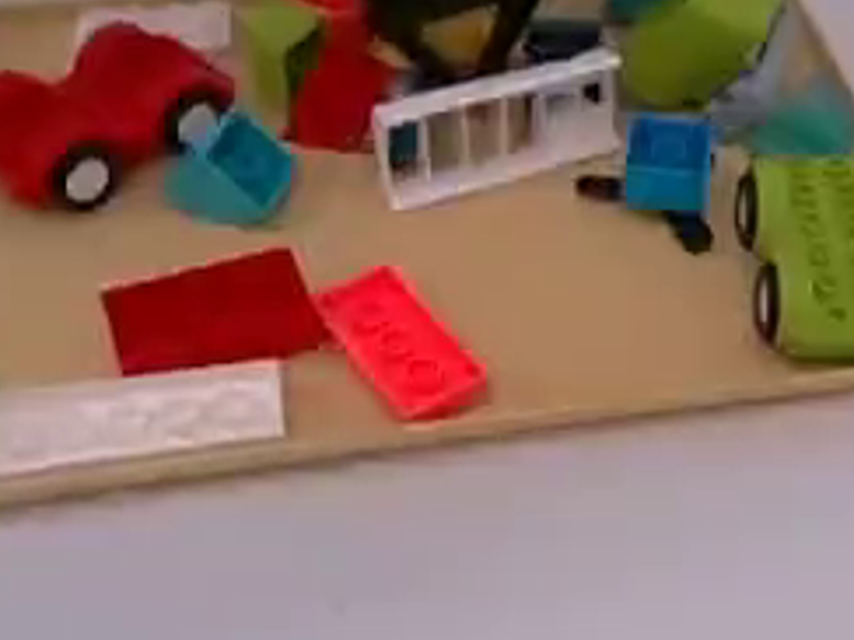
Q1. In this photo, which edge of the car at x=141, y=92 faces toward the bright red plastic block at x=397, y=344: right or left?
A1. Right.

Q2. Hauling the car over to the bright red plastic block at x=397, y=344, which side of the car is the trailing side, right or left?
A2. Left.

